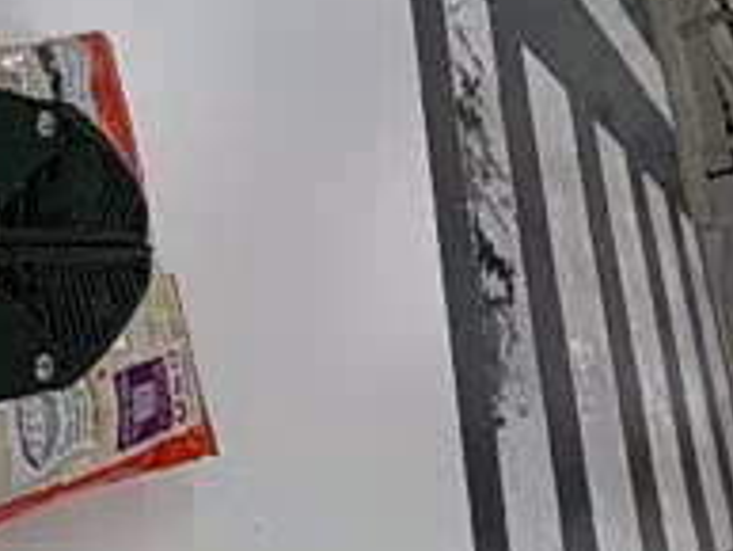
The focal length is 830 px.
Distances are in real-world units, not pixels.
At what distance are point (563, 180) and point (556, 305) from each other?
2.325 ft

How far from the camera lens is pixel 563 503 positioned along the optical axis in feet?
8.932

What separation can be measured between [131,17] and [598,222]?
3679mm

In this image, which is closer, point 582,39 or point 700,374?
point 582,39

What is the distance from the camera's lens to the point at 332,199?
0.493 m

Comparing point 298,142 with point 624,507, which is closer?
point 298,142

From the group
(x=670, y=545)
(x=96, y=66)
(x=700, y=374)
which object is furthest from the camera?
(x=700, y=374)

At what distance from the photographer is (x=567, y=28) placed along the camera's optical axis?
4168 millimetres

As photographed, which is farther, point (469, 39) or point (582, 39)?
point (582, 39)

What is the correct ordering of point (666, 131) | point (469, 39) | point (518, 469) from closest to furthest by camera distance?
point (518, 469) → point (469, 39) → point (666, 131)

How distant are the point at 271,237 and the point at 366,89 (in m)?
0.175

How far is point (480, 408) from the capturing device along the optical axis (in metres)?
2.341

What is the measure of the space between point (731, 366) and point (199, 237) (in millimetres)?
6373

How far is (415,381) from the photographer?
0.526 m

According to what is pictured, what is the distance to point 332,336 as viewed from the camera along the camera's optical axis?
0.462 meters

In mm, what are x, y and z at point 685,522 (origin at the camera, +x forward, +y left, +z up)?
(4009, -1563, -1206)

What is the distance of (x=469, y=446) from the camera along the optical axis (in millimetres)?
2248

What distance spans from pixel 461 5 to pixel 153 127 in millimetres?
2736

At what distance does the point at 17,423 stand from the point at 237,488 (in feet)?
0.502

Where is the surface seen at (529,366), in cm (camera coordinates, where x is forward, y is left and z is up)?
(272.3, -54.2, -29.9)

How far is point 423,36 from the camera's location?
2578 millimetres

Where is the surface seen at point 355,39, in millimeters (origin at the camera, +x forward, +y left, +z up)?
(565, 7, 163)

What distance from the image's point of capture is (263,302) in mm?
419
